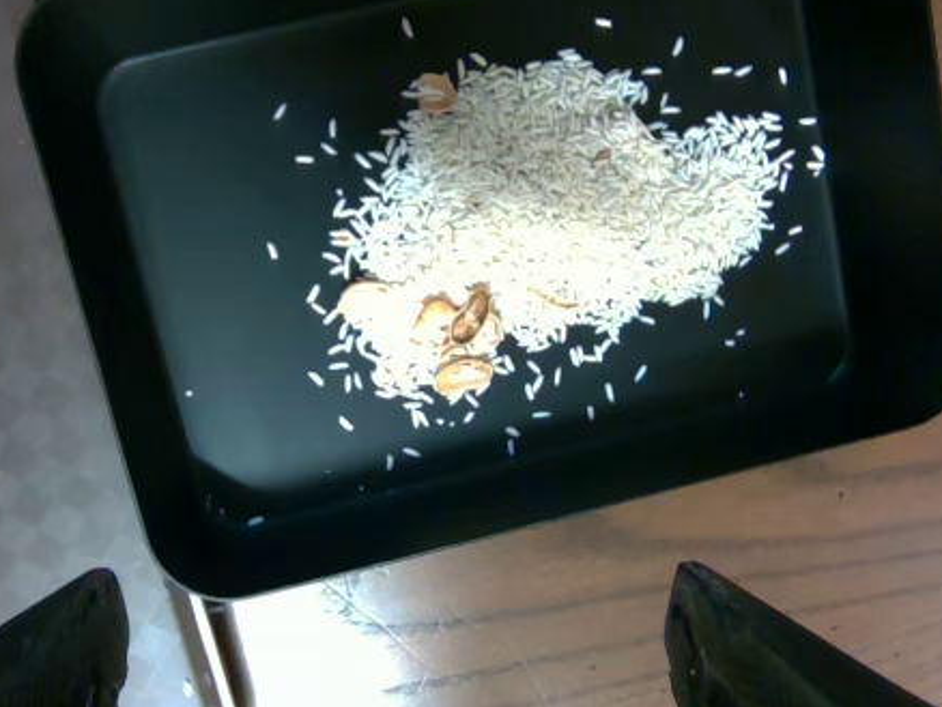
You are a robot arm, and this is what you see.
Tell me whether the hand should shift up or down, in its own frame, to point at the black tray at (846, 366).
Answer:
You'd move down.
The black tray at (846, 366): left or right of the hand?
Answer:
Right, that's it.
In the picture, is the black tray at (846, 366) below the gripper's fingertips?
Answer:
No.
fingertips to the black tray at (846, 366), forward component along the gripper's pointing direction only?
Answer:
Around 17.2cm to go.
